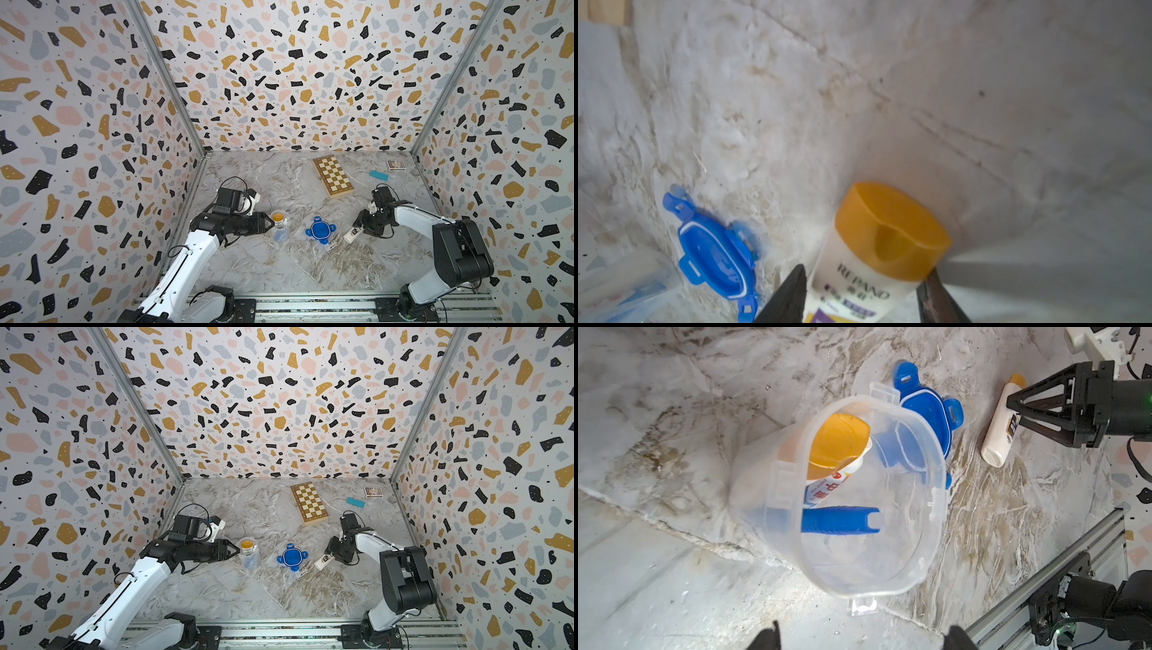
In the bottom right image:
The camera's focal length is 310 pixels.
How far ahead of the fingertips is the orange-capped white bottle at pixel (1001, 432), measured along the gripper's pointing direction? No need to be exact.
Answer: About 0.30 m, forward only.
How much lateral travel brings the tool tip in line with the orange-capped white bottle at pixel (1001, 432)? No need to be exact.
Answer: Approximately 0.17 m to the right.
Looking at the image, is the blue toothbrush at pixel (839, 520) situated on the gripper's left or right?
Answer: It's left for the blue toothbrush at pixel (839, 520).
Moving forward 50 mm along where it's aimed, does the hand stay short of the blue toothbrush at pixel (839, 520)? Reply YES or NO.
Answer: YES
